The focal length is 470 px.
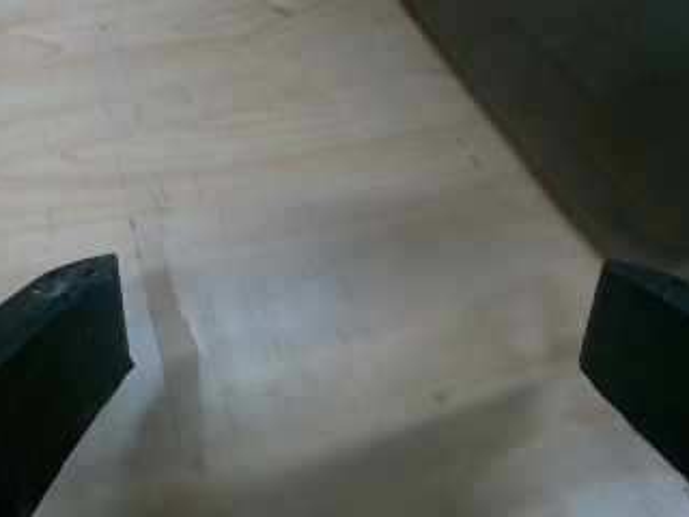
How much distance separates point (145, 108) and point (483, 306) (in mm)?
116

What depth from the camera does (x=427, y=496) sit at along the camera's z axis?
0.096m

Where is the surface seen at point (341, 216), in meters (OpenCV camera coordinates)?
(-0.001, -0.011, 0.128)

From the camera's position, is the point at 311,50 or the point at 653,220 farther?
the point at 311,50

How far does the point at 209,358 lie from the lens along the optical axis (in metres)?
0.106

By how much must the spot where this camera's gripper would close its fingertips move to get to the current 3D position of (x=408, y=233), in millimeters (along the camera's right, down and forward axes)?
(15, -13, 13)

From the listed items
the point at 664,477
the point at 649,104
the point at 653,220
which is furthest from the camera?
the point at 649,104

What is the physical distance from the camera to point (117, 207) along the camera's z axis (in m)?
0.124

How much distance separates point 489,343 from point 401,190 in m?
0.048

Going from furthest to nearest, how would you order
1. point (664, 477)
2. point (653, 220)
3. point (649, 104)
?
point (649, 104), point (653, 220), point (664, 477)

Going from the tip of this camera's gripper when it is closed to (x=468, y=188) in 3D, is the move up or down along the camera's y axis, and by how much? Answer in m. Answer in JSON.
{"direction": "up", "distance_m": 0.026}

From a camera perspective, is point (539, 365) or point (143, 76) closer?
point (539, 365)

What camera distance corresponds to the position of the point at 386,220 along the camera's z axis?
5.03 inches

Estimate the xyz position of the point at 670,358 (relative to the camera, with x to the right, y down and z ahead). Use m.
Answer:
(0.049, 0.015, 0.073)

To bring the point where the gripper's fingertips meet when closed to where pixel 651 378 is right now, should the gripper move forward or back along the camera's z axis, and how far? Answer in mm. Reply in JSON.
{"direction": "back", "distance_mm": 36}

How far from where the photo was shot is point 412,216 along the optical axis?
12.9 centimetres

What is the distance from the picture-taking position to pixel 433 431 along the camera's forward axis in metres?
0.103

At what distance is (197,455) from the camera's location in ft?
0.316

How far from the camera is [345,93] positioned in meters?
0.150

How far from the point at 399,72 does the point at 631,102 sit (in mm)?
75

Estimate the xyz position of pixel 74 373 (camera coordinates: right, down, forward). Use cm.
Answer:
(-4.1, 1.8, 6.7)

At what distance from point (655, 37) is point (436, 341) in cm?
14.4

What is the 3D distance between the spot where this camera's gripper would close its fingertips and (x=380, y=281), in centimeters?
0.9

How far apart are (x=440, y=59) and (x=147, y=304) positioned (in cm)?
12.3

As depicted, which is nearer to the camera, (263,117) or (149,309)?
(149,309)

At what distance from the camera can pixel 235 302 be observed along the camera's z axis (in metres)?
0.113

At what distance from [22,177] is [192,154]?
49 mm
